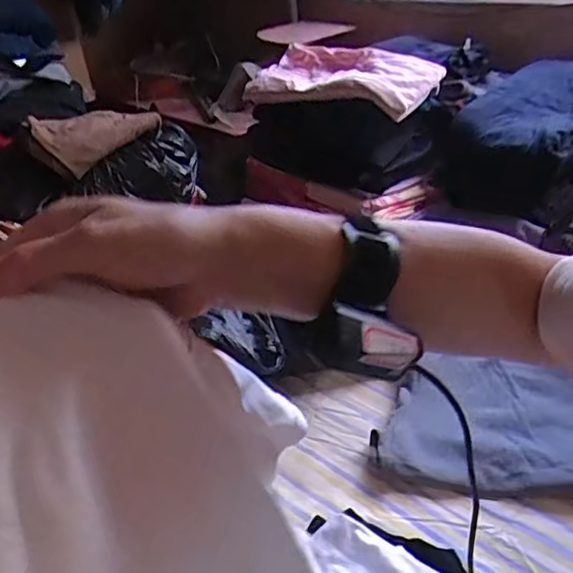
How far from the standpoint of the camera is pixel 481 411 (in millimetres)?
942

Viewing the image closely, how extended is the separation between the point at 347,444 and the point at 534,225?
0.566 meters

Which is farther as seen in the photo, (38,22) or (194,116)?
(194,116)

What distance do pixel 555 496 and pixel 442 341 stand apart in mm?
569

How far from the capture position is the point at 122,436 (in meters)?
0.291

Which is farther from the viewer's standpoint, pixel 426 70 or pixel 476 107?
pixel 476 107

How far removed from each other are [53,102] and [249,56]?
469 millimetres

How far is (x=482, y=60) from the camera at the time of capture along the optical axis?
1379mm

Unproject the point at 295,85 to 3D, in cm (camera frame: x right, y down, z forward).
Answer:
(1.8, -38.7, 113.6)

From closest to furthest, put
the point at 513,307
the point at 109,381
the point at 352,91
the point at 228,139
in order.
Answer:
the point at 109,381 → the point at 513,307 → the point at 352,91 → the point at 228,139

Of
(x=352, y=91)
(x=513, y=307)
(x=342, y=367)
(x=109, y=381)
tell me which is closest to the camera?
(x=109, y=381)

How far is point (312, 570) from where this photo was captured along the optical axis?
1.317ft

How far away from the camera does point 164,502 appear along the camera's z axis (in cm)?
30.4

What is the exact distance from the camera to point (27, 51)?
1.278m

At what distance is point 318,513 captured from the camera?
2.754 ft

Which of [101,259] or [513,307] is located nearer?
[101,259]

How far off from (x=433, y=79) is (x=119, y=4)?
2.587 ft

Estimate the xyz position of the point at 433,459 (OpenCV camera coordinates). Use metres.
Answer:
(0.222, 0.261, 0.888)

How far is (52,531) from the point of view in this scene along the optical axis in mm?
262

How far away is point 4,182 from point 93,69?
18.19 inches

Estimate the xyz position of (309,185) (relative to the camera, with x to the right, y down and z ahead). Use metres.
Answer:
(0.047, -0.211, 1.227)

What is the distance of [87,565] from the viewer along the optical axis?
0.267m

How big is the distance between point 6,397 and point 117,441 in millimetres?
56
